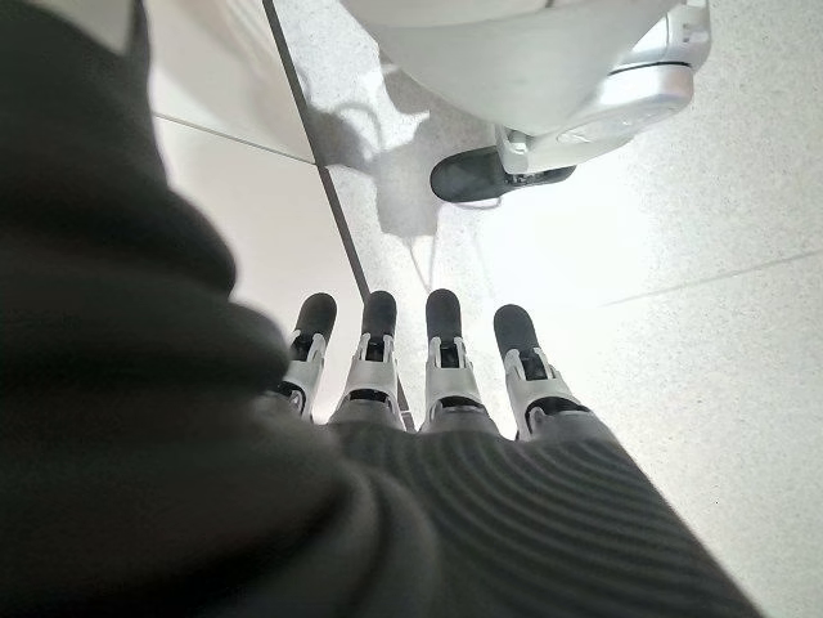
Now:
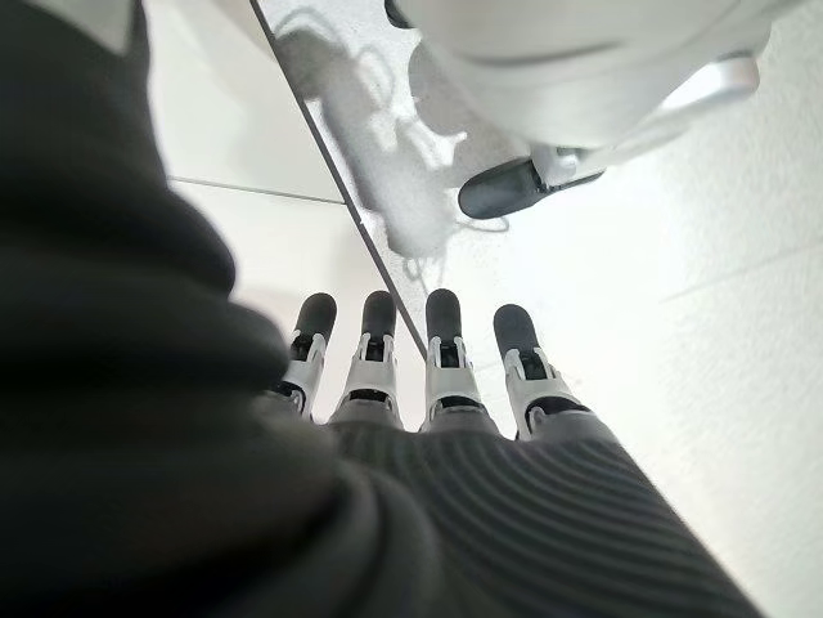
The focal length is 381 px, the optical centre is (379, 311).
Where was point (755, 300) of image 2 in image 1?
[686, 315]
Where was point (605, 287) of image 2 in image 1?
[554, 284]
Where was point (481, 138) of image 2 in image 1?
[460, 120]
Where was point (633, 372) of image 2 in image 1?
[567, 367]
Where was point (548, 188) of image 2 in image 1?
[514, 179]
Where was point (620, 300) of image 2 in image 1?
[566, 298]
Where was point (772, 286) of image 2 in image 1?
[704, 303]
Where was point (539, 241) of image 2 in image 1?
[501, 231]
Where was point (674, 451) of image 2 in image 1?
hidden
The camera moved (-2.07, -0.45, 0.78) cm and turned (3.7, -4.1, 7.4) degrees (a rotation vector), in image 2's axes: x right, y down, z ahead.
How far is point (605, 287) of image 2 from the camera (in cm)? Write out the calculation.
Same point in image 1: (554, 284)
Lens distortion: small
Without the rotation = (554, 284) rotated by (-3.7, 4.1, -7.4) degrees = (584, 283)
Disparity in x = 584 - 605 = -21 px
Pixels from centre = 584 - 379 = 205 px
Depth = (focal length · move right - pixels from centre · move ahead) / disparity = (381 · (-2.07) - 205 · 0.78) / (-21) = (-788.67 - 159.9) / (-21) = -948.57 / (-21) = 45.2 cm
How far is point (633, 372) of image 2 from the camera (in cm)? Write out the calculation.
Same point in image 1: (567, 367)
Lens distortion: small
Without the rotation = (567, 367) rotated by (-3.7, 4.1, -7.4) degrees = (612, 367)
Disparity in x = 612 - 633 = -21 px
Pixels from centre = 612 - 379 = 233 px
Depth = (focal length · move right - pixels from centre · move ahead) / disparity = (381 · (-2.07) - 233 · 0.78) / (-21) = (-788.67 - 181.74) / (-21) = -970.41 / (-21) = 46.2 cm
